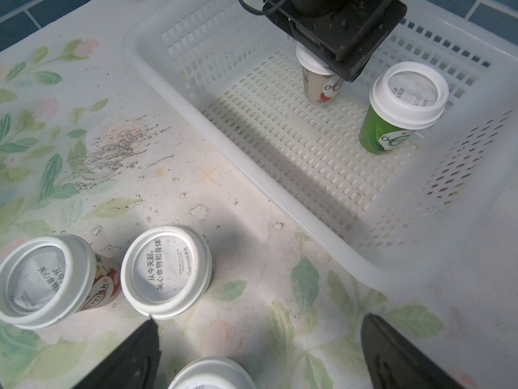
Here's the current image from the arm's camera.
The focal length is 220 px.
Question: Give the lateral move that would center the gripper on the white perforated basket at (390, 209).
Answer: right by 5.8 inches

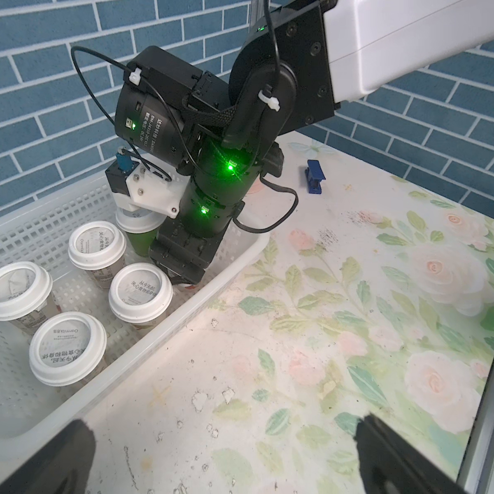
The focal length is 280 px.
Question: Give the lateral move that would center the gripper on the white basket at (8, 412).
Answer: left by 7.8 inches

